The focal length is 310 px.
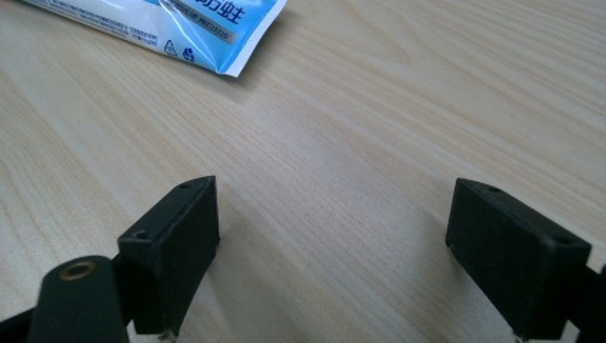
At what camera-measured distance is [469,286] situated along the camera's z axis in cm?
9.9

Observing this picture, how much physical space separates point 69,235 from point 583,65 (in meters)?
0.23

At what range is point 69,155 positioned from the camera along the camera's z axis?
4.72 inches

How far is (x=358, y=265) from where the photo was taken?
0.333 ft

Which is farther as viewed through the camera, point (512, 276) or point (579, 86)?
point (579, 86)

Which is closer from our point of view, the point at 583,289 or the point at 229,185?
the point at 583,289

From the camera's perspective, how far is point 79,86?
13.8 centimetres

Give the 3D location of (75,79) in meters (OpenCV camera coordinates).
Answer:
(-0.103, -0.042, 0.140)

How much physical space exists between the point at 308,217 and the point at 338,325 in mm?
35

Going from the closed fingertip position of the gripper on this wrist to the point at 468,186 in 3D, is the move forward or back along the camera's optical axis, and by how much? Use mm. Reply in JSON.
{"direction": "back", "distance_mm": 30}

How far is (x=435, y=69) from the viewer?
0.478ft

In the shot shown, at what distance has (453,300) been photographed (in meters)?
0.10

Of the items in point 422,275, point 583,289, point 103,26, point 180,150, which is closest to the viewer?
point 583,289

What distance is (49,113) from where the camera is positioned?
0.426 feet

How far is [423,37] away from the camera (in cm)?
15.6

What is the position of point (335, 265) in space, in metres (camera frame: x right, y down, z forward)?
(0.011, 0.031, 0.101)

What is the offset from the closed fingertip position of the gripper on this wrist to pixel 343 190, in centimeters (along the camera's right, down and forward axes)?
(0.6, 0.1, 0.2)

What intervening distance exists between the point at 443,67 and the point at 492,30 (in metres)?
0.04

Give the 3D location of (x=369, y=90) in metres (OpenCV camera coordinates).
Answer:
(0.030, -0.036, 0.138)

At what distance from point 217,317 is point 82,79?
123 mm

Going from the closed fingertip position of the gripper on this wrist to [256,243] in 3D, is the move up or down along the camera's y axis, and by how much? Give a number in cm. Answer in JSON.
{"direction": "down", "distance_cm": 1.8}

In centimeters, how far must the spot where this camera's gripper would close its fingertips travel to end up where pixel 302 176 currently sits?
1.1

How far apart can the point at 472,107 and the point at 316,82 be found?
0.226 feet

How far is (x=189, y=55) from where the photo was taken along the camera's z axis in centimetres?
13.7

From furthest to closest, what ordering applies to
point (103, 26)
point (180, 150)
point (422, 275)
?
point (103, 26) > point (180, 150) > point (422, 275)

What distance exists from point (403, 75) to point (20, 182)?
0.16 m

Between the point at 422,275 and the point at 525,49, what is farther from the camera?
the point at 525,49
